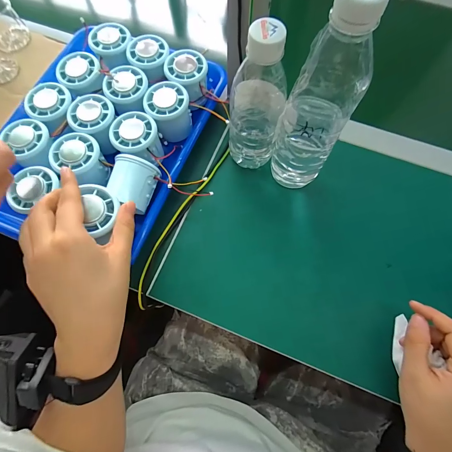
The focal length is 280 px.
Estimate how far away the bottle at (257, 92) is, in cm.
31.5
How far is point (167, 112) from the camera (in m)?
0.348
